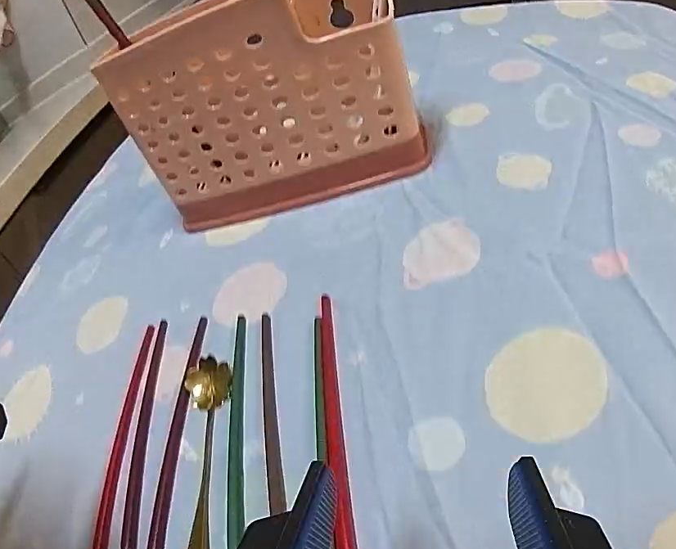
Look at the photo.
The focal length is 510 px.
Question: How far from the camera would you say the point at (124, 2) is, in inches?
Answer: 38.7in

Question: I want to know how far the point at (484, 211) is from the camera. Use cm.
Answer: 27.2cm

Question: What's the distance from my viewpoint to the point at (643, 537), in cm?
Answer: 13.2cm

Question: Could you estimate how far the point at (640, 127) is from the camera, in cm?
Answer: 28.6cm

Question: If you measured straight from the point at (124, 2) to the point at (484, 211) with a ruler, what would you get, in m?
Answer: 1.103m

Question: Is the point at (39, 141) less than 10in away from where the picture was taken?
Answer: no

